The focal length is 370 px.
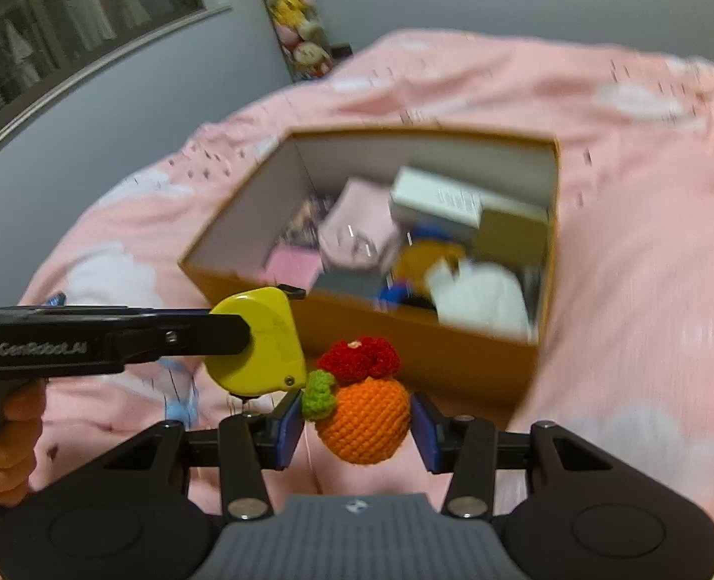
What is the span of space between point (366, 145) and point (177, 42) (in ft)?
5.20

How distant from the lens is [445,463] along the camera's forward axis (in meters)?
0.10

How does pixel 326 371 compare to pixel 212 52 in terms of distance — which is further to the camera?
pixel 212 52

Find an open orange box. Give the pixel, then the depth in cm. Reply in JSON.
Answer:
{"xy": [429, 353], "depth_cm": 24.9}

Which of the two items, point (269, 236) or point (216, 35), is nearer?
point (269, 236)

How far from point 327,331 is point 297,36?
2.11m

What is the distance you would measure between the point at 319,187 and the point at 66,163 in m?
1.23

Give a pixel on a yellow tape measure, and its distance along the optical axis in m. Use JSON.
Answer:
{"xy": [260, 344], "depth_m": 0.192}

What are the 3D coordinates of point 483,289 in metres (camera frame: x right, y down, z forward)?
(0.092, -0.001, 0.264)

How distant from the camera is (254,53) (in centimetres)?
172.5

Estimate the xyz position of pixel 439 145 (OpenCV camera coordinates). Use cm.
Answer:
(8.3, -14.7, 35.4)

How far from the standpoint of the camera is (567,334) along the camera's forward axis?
22.6cm

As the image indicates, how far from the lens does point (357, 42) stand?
1.87 meters

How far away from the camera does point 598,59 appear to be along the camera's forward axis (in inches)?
20.42

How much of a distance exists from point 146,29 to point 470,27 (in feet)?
5.22

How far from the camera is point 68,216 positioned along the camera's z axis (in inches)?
43.17

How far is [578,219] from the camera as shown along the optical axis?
323 mm

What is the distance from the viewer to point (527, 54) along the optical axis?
1.730 feet

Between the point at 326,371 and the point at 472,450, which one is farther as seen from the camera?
the point at 326,371

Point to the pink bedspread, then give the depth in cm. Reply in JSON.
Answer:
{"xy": [639, 273], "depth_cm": 19.9}
